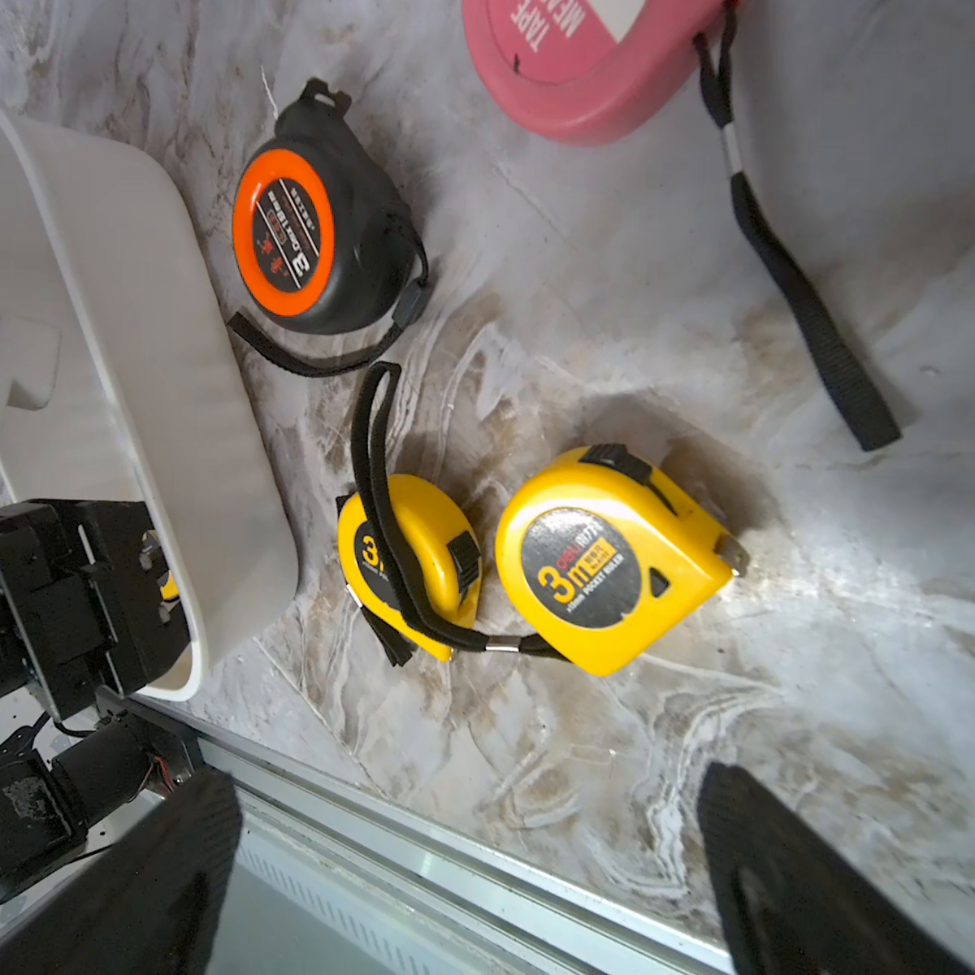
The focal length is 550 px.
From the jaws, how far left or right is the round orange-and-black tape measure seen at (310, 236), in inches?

1.9 inches to the left

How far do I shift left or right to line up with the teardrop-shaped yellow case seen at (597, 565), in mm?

33 millimetres to the right

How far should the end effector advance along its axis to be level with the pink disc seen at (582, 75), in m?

around 0.084 metres

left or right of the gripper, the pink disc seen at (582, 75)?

right

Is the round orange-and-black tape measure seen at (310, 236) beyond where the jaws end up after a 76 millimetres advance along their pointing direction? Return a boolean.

true

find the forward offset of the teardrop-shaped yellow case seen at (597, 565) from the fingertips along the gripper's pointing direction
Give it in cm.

around 6.0 centimetres

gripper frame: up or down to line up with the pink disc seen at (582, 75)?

up

